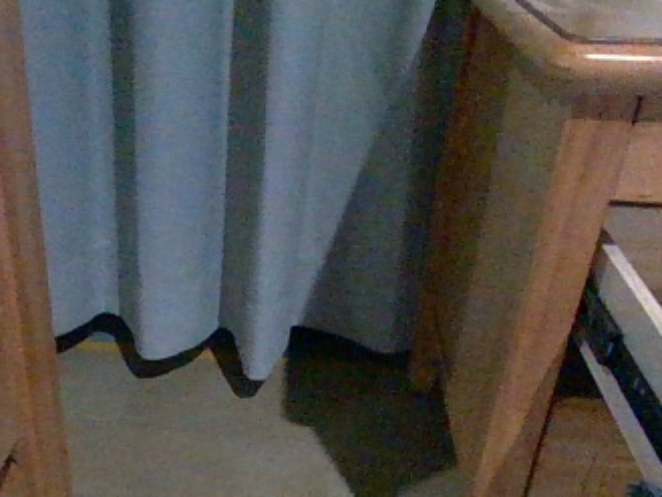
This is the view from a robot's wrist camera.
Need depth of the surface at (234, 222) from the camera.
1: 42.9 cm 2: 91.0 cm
2: 91.0 cm
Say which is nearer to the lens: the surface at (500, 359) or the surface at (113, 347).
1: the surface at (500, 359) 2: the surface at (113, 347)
1: the surface at (500, 359)
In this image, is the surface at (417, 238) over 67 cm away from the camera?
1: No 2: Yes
2: Yes
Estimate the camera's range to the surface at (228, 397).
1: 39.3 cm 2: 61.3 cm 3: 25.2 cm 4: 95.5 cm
4: 95.5 cm
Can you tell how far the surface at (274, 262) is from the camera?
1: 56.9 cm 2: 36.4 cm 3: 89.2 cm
3: 89.2 cm
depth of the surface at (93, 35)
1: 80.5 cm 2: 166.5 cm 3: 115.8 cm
1: 80.5 cm
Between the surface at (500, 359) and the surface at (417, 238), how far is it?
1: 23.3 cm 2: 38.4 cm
2: 38.4 cm
